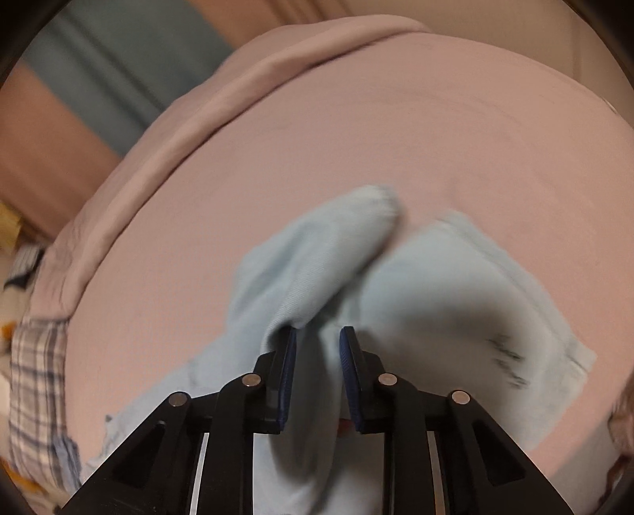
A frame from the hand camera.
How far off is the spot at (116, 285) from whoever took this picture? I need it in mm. 380
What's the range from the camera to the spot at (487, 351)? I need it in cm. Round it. 10
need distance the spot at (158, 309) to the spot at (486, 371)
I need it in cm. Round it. 33
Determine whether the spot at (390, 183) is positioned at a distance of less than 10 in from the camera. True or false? True.
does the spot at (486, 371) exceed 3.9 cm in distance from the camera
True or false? True.
